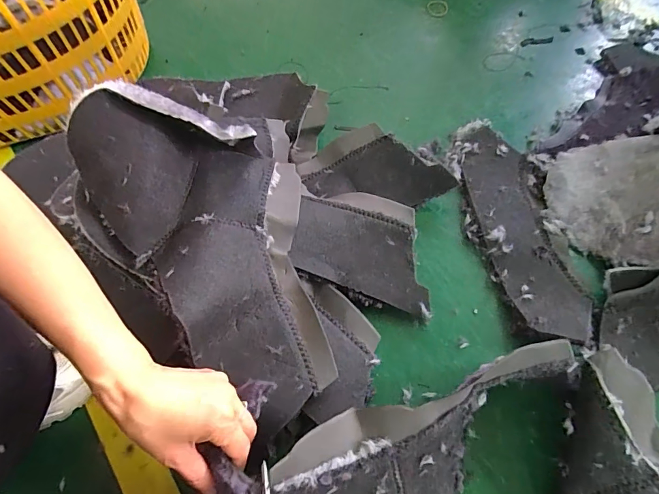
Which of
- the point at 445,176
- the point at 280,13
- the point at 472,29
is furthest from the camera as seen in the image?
the point at 280,13

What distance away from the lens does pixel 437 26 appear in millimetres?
699

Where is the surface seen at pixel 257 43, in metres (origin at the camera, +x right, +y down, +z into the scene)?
(-0.132, -0.373, 0.713)

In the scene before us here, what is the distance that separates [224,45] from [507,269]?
0.628 m

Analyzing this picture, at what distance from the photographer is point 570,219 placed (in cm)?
49.5

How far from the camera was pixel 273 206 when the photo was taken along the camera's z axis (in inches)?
17.61

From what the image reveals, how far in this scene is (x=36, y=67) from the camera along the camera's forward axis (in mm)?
521

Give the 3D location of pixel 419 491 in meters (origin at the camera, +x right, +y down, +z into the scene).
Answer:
(0.081, 0.220, 0.351)

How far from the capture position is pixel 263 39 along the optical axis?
2.383 feet

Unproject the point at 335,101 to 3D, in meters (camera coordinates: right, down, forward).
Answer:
(0.011, -0.240, 0.644)

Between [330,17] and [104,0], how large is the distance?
0.396 meters

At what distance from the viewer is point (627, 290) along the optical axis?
442 mm

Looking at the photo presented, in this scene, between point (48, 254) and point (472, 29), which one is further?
point (472, 29)

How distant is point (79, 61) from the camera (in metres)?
0.556

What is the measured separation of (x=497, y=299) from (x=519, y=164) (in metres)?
0.200

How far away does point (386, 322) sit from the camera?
46.9cm

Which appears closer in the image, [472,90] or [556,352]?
[556,352]

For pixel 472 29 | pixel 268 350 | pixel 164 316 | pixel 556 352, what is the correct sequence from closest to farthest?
pixel 556 352, pixel 268 350, pixel 164 316, pixel 472 29

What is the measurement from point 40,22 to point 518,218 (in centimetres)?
65.9

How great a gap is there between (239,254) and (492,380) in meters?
0.268

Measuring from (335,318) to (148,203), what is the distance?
9.39 inches

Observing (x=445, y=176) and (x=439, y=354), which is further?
(x=445, y=176)

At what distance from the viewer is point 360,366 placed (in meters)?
0.434
